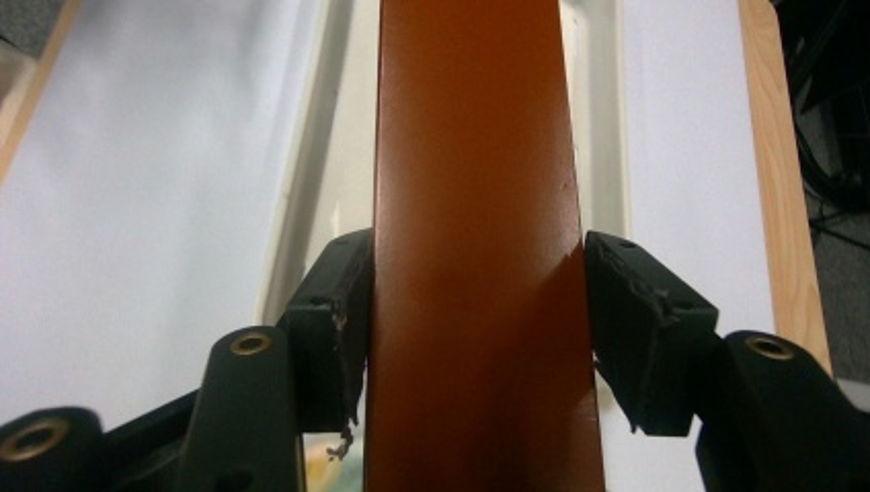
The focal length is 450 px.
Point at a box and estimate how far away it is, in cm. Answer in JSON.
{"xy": [477, 247], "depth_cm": 8.6}
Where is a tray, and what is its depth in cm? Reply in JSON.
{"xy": [604, 124], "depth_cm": 31.0}
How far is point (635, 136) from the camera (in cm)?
34.5
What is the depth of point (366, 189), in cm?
27.4
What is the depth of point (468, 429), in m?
0.08
